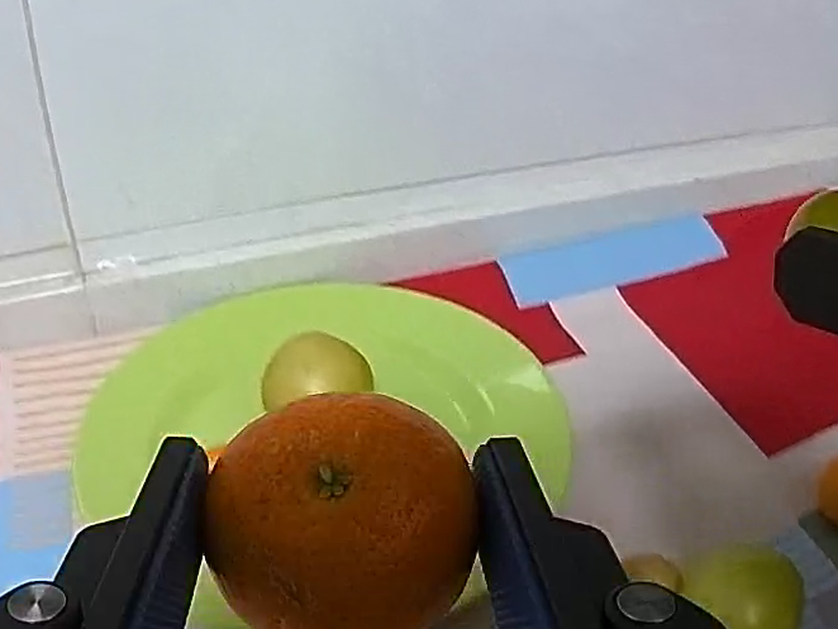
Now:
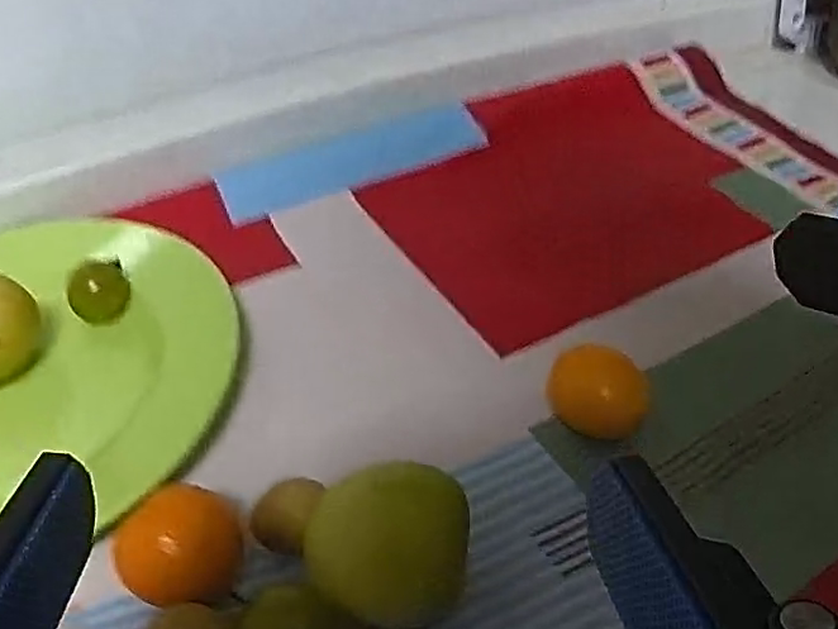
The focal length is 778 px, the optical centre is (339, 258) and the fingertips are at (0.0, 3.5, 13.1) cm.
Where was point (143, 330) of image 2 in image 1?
[460, 403]
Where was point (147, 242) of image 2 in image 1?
[445, 315]
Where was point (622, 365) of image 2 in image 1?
out of view
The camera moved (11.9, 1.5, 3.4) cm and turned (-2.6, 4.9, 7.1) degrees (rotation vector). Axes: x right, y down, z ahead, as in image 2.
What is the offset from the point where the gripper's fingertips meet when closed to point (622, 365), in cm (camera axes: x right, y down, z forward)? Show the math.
In image 1: out of view, so can't triangulate
Estimated depth ≈ 25.7 cm
Right of the camera ≈ 9.8 cm
Down from the camera ≈ 3.7 cm
From the fingertips = (right, down, depth) - fingertips = (9.8, 3.7, 25.7) - (0.0, 3.5, 13.1) = (9.8, 0.2, 12.6) cm
If I closed now, would that point be between the fingertips? no
